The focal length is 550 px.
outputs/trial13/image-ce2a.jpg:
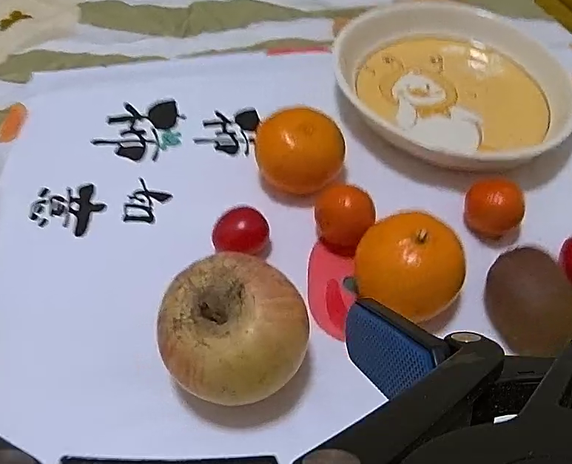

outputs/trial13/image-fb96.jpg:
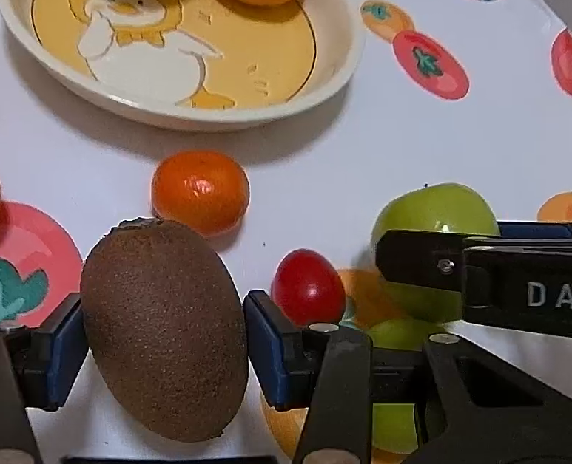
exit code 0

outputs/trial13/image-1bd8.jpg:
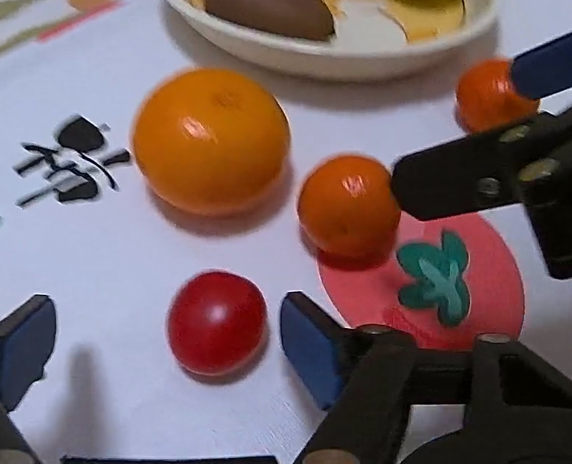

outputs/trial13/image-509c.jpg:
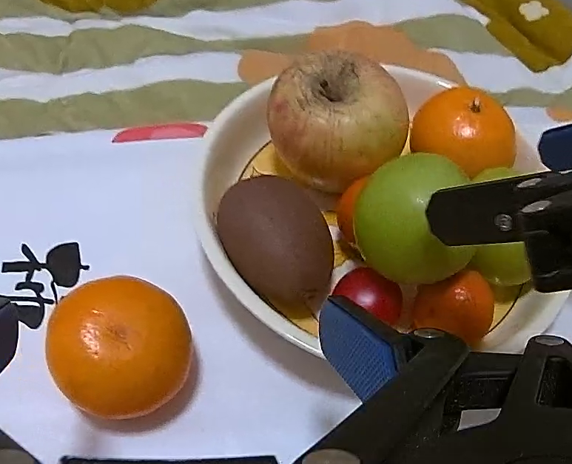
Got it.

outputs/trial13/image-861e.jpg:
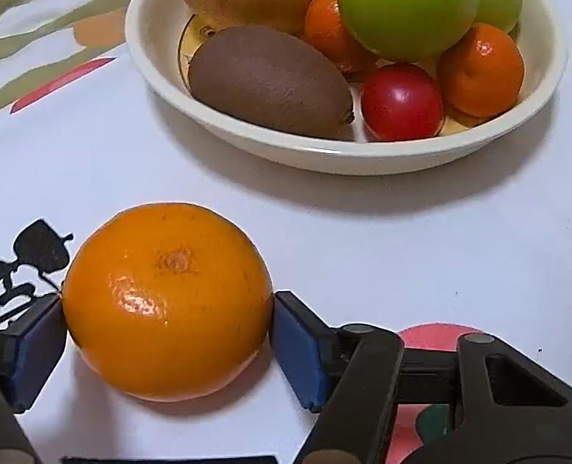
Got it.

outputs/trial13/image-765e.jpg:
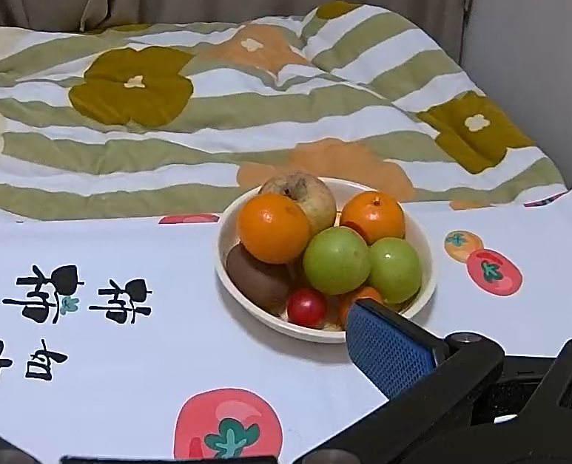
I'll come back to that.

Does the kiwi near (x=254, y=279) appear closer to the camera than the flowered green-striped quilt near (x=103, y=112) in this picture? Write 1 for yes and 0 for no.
1

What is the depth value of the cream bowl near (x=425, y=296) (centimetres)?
44.7 cm

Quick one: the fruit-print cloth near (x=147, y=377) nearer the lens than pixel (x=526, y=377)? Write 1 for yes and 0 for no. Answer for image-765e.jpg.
0

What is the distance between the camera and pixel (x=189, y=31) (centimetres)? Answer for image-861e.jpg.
25.6 cm

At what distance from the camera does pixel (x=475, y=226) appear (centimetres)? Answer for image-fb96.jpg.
20.7 cm

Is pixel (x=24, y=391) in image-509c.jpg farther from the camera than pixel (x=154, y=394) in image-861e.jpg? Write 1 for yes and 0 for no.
1

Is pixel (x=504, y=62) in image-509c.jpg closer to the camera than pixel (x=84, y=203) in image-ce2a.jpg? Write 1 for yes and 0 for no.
0

